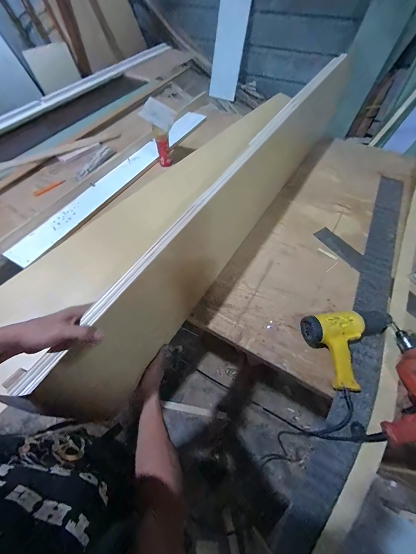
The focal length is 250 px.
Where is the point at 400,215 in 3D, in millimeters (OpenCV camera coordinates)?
(736, -236, 938)

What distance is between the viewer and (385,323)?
2.197 ft

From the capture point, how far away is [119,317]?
642 millimetres

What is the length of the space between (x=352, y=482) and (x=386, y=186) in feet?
3.404

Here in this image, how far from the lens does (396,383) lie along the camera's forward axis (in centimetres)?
60.1

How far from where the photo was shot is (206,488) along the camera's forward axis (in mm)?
1128

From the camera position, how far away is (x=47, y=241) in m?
0.888

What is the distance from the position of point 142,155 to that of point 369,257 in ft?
3.487

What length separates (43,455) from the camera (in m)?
0.314

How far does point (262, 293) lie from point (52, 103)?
1.668 meters

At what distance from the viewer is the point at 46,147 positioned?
1.276 meters

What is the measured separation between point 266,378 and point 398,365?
0.810 m

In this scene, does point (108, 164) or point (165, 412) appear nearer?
point (108, 164)

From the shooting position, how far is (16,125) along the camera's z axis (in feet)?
4.433

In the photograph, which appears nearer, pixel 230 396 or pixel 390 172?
pixel 390 172

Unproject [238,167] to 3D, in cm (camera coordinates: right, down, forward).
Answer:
(7.8, -28.1, 62.7)

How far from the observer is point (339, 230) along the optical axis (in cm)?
89.5

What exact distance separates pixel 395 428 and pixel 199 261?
23.36 inches

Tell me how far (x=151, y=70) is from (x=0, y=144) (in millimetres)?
1172

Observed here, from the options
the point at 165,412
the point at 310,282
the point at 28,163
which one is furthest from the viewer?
the point at 165,412

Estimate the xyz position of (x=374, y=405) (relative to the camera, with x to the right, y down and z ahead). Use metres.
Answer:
(0.397, 0.306, 0.586)

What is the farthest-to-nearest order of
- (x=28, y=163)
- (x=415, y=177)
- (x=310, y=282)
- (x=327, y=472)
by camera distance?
(x=28, y=163) → (x=415, y=177) → (x=310, y=282) → (x=327, y=472)

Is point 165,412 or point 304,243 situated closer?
point 304,243
